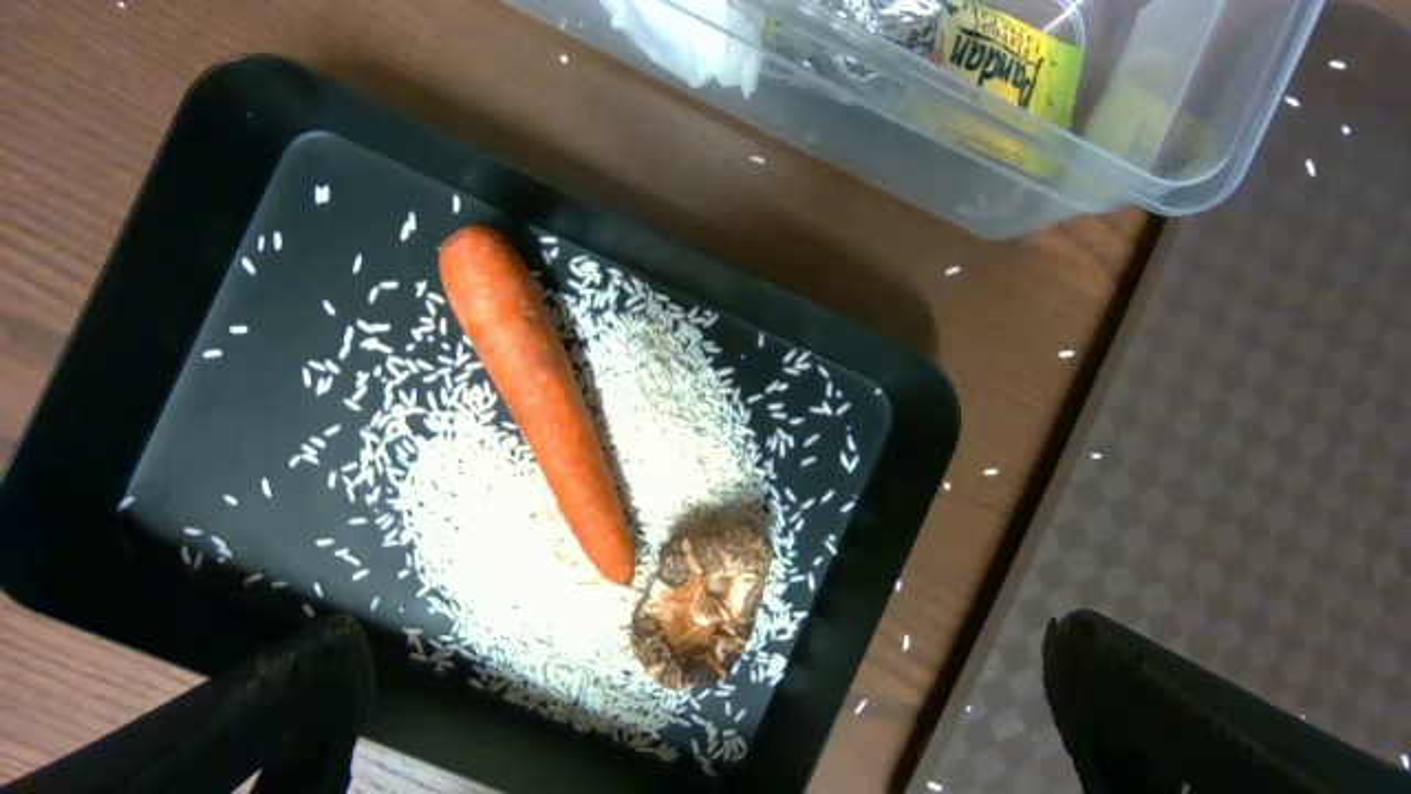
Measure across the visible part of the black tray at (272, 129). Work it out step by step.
Real size ≈ 27.7 cm
Opposite edges: (90, 302), (861, 658)
Size in the image = √((861 − 90)² + (658 − 302)²) = 849 px
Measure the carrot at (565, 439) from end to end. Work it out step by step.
Real size ≈ 13.2 cm
Opposite edges: (460, 230), (632, 573)
Size in the image = √((632 − 460)² + (573 − 230)²) = 384 px
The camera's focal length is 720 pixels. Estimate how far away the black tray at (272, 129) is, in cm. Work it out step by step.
Depth = focal length × real size / size in the image = 720 × 27.7 / 849 = 23.5 cm
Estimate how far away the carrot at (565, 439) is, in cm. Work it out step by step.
Depth = focal length × real size / size in the image = 720 × 13.2 / 384 = 24.8 cm
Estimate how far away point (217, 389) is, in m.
0.256
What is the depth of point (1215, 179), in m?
0.189
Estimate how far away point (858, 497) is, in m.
0.279
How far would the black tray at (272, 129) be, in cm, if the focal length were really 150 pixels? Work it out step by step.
Depth = focal length × real size / size in the image = 150 × 27.7 / 849 = 4.9 cm
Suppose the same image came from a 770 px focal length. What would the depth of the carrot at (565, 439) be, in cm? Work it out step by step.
Depth = focal length × real size / size in the image = 770 × 13.2 / 384 = 26.5 cm
